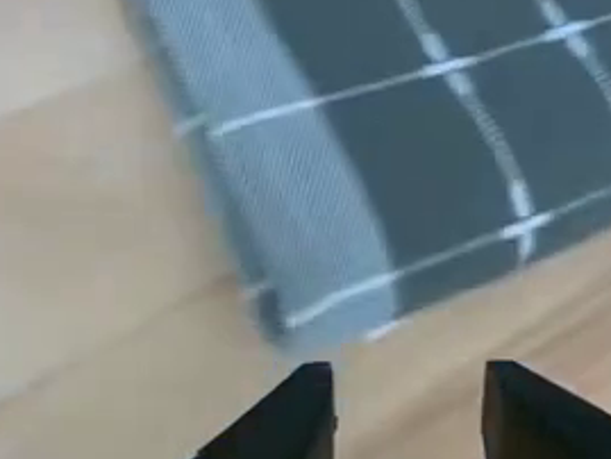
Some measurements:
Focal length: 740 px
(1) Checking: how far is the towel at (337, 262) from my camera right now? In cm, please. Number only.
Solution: 14.7
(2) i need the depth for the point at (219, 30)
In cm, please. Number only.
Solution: 14.6
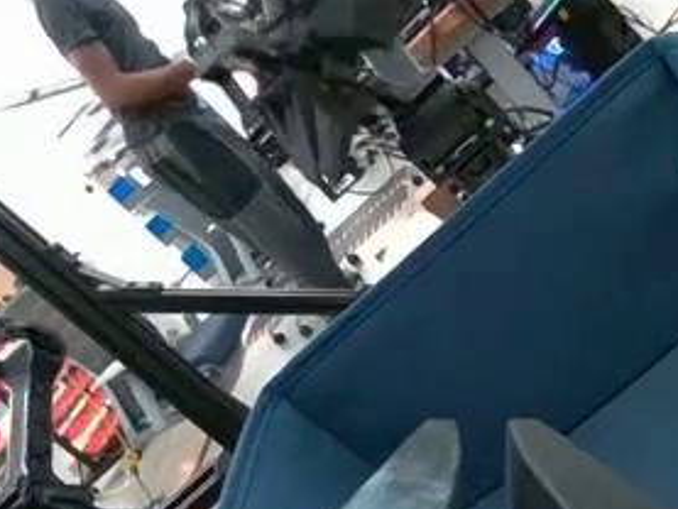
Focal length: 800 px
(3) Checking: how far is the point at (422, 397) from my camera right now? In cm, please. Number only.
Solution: 42.8
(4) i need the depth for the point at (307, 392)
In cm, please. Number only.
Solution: 43.5
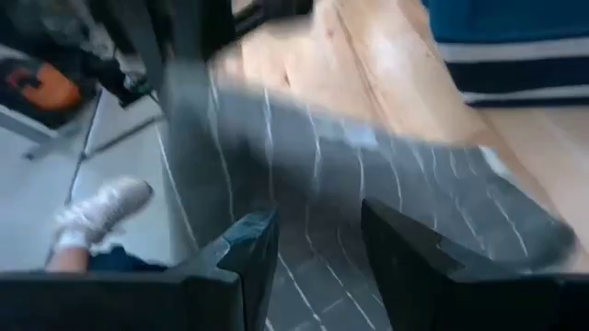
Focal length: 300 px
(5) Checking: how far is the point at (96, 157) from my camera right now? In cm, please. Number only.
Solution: 222.8
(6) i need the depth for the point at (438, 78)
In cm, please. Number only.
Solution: 40.1
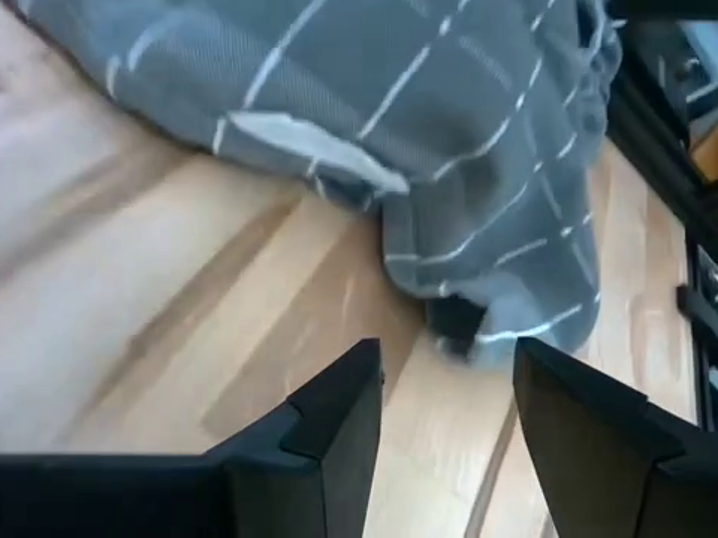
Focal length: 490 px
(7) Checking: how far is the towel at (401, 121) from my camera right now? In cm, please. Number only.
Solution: 14.5
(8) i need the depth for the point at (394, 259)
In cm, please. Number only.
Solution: 17.5
